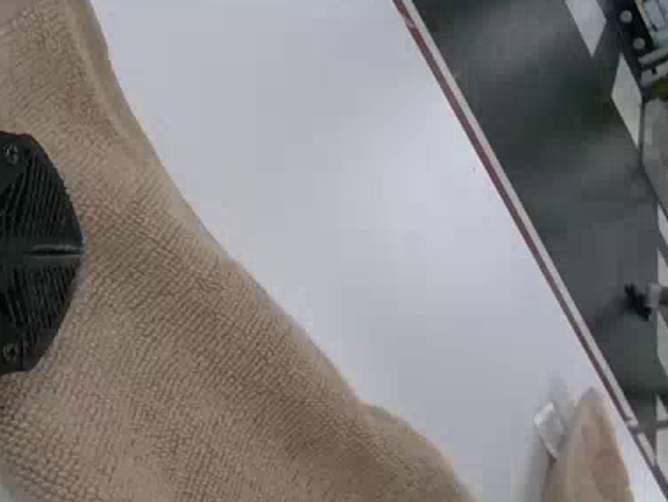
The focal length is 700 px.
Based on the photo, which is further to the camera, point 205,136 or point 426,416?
point 426,416

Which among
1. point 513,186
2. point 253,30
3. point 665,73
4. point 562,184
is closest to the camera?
point 253,30

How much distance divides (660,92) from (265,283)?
872.6 cm

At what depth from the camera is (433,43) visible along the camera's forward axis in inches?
117.85

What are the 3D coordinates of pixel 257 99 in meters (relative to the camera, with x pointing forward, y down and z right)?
(0.321, -0.070, -0.036)

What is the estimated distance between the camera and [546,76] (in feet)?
14.713

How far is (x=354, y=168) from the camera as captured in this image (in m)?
0.369

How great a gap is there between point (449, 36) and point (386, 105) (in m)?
2.966

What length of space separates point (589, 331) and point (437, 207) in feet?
10.306

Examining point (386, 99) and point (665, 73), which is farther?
point (665, 73)

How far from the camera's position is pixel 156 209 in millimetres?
231

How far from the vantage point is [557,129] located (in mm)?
4209

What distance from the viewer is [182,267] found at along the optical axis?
0.233m

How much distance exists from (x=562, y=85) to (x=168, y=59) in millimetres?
4900

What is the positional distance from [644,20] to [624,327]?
6044mm

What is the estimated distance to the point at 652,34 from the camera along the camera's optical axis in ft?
27.765

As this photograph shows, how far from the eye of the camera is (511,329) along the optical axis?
457mm

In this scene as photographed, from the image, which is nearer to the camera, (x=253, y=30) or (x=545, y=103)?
(x=253, y=30)

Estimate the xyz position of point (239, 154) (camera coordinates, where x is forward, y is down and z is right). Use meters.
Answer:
(0.296, -0.041, -0.041)

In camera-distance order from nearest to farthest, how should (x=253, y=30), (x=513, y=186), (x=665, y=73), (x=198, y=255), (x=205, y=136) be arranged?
(x=198, y=255)
(x=205, y=136)
(x=253, y=30)
(x=513, y=186)
(x=665, y=73)

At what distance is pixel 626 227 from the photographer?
4769 mm

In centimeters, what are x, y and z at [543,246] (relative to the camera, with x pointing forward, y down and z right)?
(321.9, -2.0, 95.9)

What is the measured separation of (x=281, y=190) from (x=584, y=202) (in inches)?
160.14
